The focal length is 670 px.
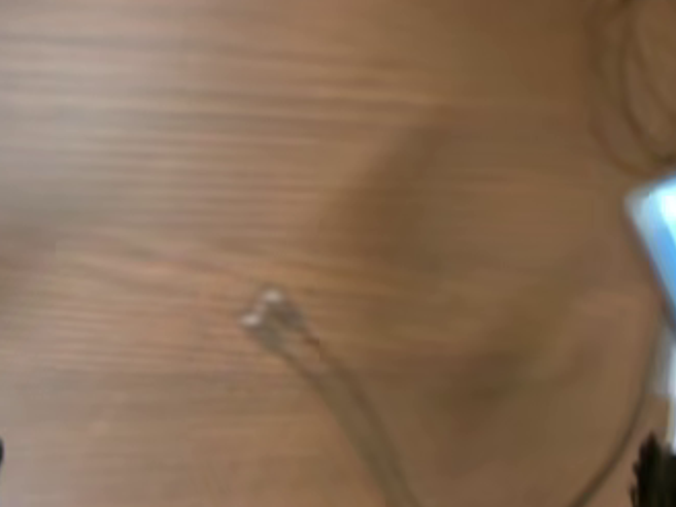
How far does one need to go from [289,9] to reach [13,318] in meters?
0.21

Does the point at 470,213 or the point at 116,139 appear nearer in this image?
the point at 116,139

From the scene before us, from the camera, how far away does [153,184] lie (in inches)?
12.92

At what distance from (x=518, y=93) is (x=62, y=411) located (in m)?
0.34

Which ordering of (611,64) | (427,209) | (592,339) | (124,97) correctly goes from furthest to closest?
1. (592,339)
2. (611,64)
3. (427,209)
4. (124,97)

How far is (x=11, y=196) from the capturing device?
0.963ft

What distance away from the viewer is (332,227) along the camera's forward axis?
0.39 m

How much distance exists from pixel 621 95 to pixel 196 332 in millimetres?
376

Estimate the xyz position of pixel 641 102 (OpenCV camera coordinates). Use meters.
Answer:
(0.242, -0.121, 0.535)

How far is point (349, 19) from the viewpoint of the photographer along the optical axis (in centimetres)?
37.5

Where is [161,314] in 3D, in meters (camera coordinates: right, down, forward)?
(-0.091, 0.031, 0.342)

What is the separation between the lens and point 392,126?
40.3 centimetres

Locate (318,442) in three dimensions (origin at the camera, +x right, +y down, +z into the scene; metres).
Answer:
(-0.012, 0.115, 0.410)

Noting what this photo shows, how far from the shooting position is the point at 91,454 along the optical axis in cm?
33.4

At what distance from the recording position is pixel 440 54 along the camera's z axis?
415 mm

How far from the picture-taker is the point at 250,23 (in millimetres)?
343

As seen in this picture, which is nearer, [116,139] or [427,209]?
[116,139]

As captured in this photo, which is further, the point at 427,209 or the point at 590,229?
the point at 590,229

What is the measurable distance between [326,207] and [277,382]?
0.10m

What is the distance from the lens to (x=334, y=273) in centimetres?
39.6

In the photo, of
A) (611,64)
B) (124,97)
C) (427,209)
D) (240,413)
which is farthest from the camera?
(611,64)

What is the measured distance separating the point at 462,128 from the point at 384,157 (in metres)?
0.07

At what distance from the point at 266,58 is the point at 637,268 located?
0.38 m
